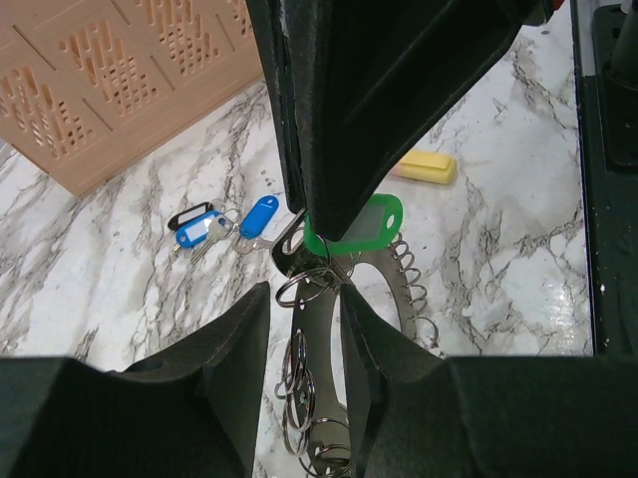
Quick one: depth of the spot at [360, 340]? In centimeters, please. 9.1 centimeters
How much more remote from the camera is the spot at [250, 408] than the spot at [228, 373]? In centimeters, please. 2.4 centimeters
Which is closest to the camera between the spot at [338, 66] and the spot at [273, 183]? The spot at [338, 66]
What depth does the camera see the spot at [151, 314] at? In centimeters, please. 33.5 centimeters
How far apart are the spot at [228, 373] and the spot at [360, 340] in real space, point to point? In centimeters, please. 3.0 centimeters
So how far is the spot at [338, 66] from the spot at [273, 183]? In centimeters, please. 28.8 centimeters
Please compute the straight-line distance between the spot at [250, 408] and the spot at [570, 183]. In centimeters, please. 29.3 centimeters
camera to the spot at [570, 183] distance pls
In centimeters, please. 29.2 centimeters
